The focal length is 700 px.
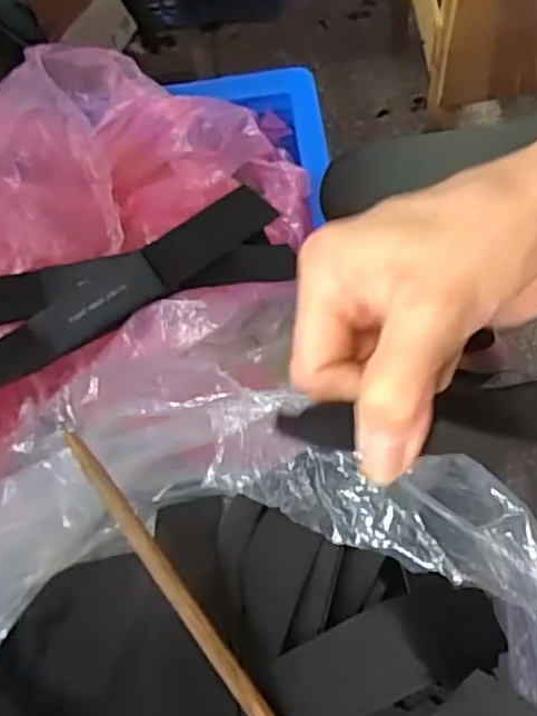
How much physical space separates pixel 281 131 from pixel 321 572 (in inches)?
14.75

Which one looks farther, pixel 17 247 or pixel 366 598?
pixel 17 247

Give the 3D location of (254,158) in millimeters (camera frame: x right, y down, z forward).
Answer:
(-10, -165, 583)

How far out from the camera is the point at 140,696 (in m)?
0.43

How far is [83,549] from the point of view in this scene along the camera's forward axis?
1.488 feet

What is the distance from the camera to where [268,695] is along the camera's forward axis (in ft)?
1.34

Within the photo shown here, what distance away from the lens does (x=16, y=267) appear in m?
0.60

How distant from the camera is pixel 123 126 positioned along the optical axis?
1.945 ft

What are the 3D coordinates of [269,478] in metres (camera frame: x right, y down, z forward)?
(0.002, 0.064, 0.378)

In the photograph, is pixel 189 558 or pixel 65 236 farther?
pixel 65 236

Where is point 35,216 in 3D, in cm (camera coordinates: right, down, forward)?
(-18.6, -11.6, 59.8)

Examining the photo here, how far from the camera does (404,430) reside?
0.688 feet

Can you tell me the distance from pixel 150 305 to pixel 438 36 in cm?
43.0

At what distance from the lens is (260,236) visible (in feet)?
1.82

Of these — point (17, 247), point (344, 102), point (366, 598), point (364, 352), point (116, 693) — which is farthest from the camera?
point (344, 102)

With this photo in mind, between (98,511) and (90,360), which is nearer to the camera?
(98,511)

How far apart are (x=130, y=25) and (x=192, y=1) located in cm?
22.2

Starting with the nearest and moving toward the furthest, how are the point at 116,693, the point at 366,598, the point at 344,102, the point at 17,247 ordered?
the point at 366,598 < the point at 116,693 < the point at 17,247 < the point at 344,102

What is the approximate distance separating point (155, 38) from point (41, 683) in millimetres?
986

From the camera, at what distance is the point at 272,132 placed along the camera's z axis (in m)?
0.60

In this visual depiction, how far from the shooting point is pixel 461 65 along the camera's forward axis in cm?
72.5

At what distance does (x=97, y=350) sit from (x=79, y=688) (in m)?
0.27

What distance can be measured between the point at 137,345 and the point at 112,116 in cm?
18.5
